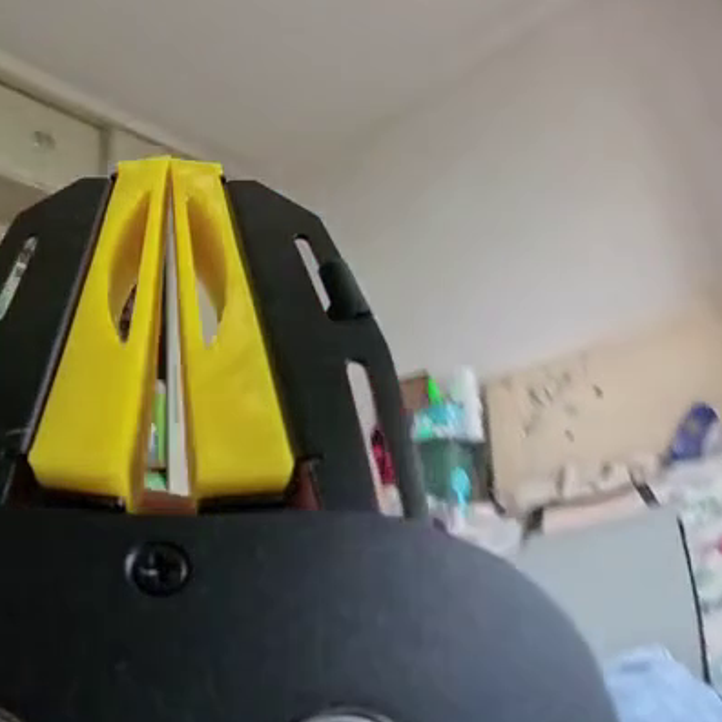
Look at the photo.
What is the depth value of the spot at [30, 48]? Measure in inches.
101.8 inches.

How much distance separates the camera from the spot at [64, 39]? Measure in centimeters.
Somewhere near 260.8 centimeters.

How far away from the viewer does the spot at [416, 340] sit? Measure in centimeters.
I'd estimate 368.2 centimeters.

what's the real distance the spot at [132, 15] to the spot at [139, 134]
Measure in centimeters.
roughly 113.8 centimeters

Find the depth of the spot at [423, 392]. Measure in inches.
It's about 136.3 inches away.

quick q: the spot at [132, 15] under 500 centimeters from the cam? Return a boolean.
true

